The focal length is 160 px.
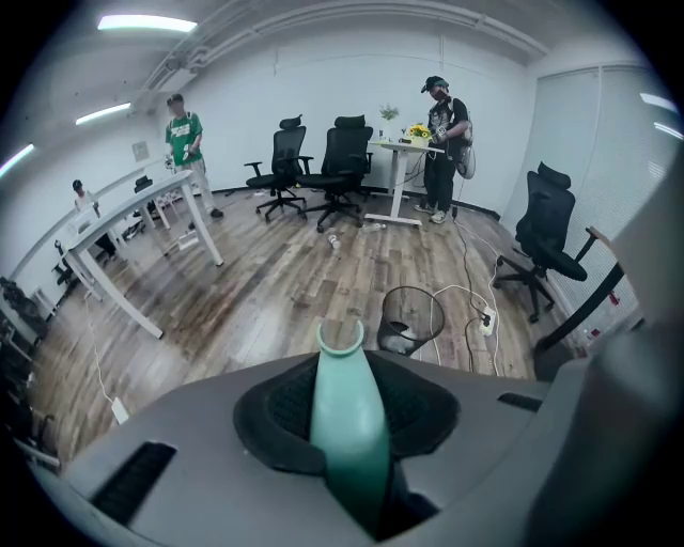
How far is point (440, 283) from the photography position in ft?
3.256

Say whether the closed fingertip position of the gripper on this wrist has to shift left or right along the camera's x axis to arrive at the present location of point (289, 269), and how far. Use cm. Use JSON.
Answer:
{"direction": "left", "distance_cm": 38.3}

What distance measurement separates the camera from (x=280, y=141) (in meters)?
1.577

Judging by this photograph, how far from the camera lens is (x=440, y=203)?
63.49 inches

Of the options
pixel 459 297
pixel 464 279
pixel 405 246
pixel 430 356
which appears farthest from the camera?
pixel 405 246

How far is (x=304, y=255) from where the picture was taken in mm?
1204

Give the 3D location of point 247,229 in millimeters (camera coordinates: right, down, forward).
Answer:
(-1032, -471, 1562)

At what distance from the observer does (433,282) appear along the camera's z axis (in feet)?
3.283

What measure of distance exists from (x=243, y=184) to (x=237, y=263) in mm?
2780

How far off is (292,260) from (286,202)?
39.04 inches

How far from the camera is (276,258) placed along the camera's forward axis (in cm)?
118.7

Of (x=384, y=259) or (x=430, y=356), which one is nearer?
(x=430, y=356)

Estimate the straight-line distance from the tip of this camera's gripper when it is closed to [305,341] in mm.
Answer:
701

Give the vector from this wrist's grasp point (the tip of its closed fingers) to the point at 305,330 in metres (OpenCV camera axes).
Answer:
(-0.196, 0.237, 0.655)

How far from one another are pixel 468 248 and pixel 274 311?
1720 mm

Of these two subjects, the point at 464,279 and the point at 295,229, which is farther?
the point at 295,229

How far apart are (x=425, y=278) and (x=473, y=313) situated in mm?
384

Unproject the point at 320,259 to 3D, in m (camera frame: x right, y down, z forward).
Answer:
(-0.168, -0.100, 1.174)

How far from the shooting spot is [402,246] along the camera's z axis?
4.274 feet

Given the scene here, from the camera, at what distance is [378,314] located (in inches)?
32.81

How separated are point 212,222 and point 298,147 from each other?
1.500 metres

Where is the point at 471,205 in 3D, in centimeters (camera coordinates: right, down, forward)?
(209.9, -109.4, 209.8)

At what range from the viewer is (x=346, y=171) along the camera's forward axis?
4.467ft

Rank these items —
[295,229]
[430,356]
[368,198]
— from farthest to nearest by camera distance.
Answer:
[368,198]
[295,229]
[430,356]

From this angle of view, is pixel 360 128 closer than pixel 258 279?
No

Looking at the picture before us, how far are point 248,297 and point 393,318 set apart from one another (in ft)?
2.800

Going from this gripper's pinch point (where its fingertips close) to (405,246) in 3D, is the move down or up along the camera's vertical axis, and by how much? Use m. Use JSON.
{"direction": "up", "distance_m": 0.277}
